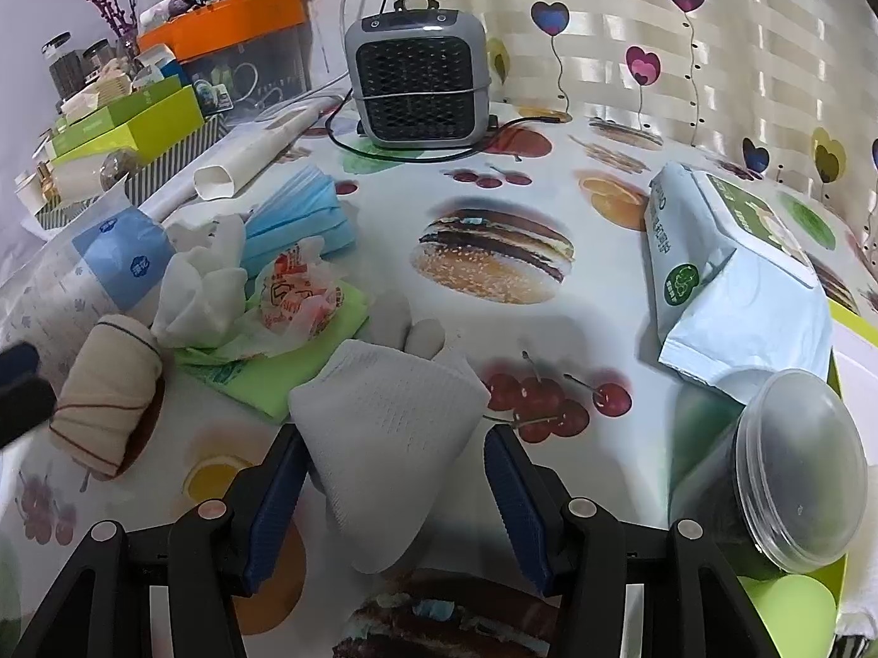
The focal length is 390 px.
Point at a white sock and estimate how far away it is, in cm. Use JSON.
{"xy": [389, 436], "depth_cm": 10.9}
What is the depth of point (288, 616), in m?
0.111
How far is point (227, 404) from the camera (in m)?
0.176
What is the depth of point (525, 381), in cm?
16.3
